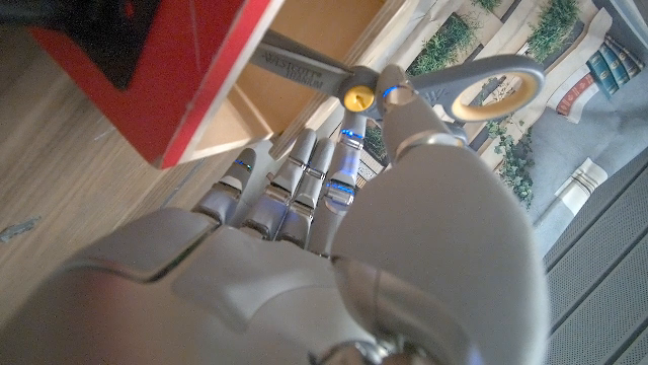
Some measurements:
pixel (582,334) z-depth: 0.960 m
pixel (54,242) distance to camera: 0.210 m
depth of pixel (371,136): 0.649 m
